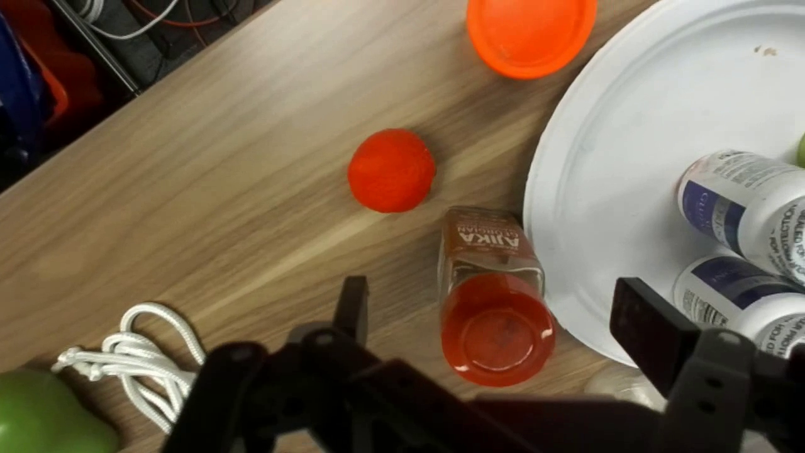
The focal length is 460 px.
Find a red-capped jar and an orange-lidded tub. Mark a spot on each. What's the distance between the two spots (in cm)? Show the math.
Red-capped jar: at (493, 298), depth ≈ 17.2 cm
Orange-lidded tub: at (531, 34), depth ≈ 18.9 cm
Difference across the image ≈ 10.8 cm
Depth difference = 18.9 − 17.2 = 1.7 cm
Distance = √(difference across the image² + depth difference²) = √(10.8² + 1.7²) = 10.9 cm
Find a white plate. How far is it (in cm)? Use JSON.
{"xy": [584, 189], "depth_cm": 25.9}
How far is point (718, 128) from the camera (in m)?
0.246
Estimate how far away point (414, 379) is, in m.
0.092
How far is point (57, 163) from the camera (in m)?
0.278
